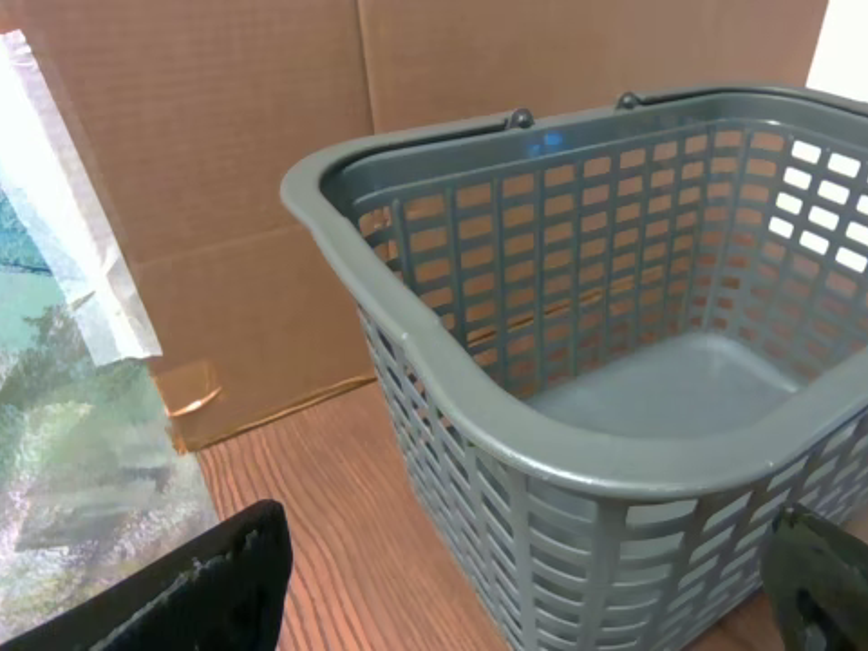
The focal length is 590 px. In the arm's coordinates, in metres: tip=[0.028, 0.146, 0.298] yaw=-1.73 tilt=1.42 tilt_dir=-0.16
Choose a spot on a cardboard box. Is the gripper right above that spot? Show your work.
Cardboard box: at (207, 89)
Spot straight below the gripper: (513, 634)
Error right in the picture ~ -0.210 m
Error up in the picture ~ 0.346 m
Picture right, in the arm's axes = (cos(yaw), sin(yaw)) = (cos(-1.73), sin(-1.73)) = (-0.159, -0.987)
Picture up, in the arm's axes = (-sin(yaw), cos(yaw)) = (0.987, -0.159)
Move = error right * picture right + error up * picture up = -0.210 * (-0.159, -0.987) + 0.346 * (0.987, -0.159) = (0.375, 0.152) m
Goal = tip + move = (0.028, 0.146) + (0.375, 0.152) = (0.403, 0.298) m
Length of the move = sqrt(0.375**2 + 0.152**2) = 0.405 m
Lined up (within 0.02 m)? 0.405 >= 0.02, so no
